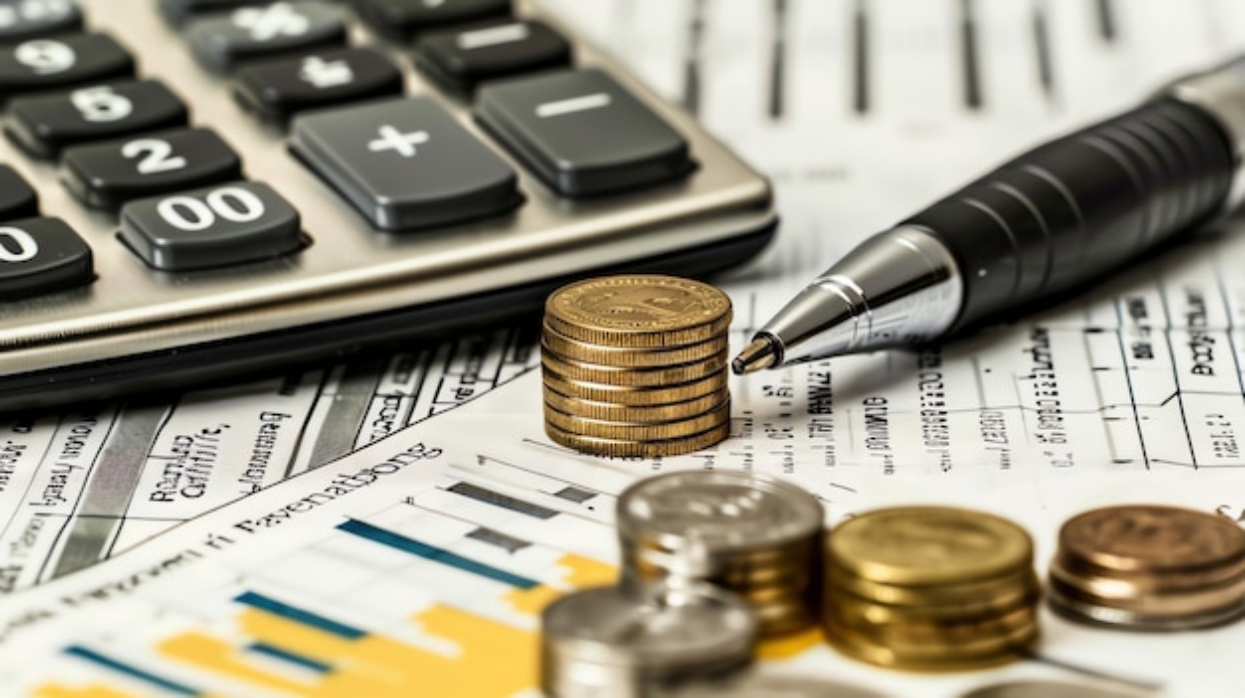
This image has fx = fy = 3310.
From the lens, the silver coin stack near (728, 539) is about 0.328 metres away.
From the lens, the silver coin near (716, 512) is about 0.337 metres away.
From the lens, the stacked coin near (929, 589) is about 0.324 metres away.
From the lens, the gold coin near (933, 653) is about 0.327 metres away.
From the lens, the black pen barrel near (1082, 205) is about 0.421 metres away.
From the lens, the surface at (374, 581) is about 0.349 metres away.
